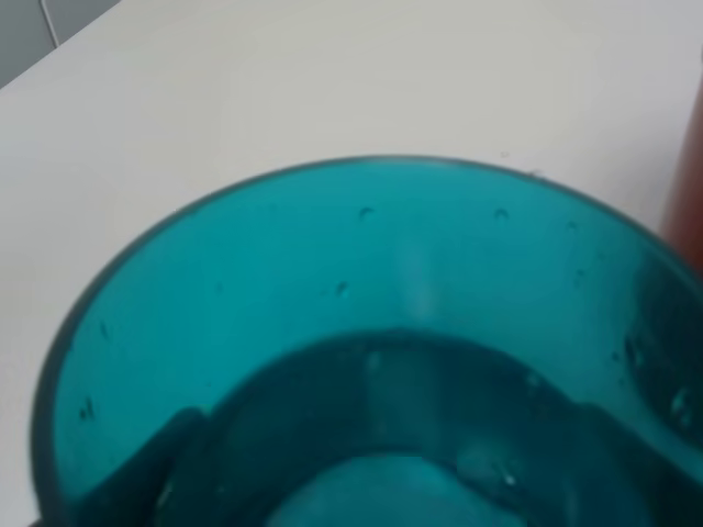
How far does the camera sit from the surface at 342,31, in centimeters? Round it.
41 cm, roughly.
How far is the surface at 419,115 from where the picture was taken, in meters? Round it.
I'd estimate 0.32 m.
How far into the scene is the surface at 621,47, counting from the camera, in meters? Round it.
Its depth is about 0.37 m.
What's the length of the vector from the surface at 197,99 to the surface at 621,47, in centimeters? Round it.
Close to 23 cm.
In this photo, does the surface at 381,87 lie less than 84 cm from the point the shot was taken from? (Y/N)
Y.
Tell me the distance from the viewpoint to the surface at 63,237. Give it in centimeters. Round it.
That's 25 cm.
